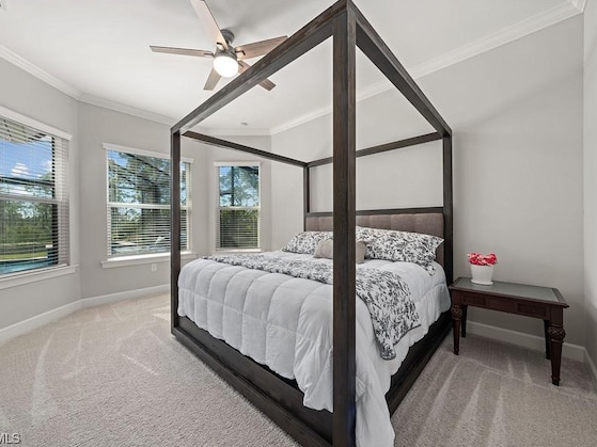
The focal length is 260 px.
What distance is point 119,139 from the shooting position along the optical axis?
3.70 meters

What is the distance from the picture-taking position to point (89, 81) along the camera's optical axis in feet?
10.1

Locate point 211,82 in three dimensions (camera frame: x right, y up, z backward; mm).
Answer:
(-870, 1410, -2605)

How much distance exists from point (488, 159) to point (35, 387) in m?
4.04

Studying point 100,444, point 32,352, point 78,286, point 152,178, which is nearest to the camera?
point 100,444

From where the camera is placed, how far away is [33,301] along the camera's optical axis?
2.76m

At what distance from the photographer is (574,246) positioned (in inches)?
86.5

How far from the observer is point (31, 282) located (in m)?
2.74

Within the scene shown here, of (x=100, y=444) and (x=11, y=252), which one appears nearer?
(x=100, y=444)

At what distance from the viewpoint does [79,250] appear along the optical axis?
3383mm

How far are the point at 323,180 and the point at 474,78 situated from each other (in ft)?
6.68

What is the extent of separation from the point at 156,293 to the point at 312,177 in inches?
119

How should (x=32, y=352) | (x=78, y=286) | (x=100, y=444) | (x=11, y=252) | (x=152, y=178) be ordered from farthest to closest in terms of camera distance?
(x=152, y=178), (x=78, y=286), (x=11, y=252), (x=32, y=352), (x=100, y=444)

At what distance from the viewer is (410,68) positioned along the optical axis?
2.93 meters

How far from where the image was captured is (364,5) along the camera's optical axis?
6.83 ft

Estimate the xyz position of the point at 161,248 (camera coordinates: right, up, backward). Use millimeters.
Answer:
(-2242, -401, -4225)

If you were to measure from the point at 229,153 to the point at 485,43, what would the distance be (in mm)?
3685

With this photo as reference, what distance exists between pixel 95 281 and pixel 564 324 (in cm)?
510

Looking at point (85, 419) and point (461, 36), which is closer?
point (85, 419)

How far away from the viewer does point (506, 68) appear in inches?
97.2

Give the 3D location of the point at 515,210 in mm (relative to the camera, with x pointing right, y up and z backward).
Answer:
(1923, 114, -2430)

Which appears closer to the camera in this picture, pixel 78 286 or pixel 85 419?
pixel 85 419

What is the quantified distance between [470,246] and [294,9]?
2648 millimetres
